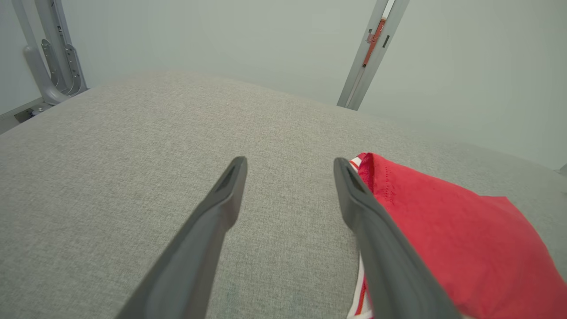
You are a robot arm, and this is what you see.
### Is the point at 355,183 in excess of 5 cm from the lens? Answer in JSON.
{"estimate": true}

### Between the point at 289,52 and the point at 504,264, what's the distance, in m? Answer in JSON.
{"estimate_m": 0.691}

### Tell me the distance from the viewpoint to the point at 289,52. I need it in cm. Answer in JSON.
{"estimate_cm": 69.6}

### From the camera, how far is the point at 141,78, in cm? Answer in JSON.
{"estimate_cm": 38.0}

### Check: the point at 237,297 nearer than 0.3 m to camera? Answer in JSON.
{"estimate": true}

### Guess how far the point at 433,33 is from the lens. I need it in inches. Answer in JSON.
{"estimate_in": 24.2}

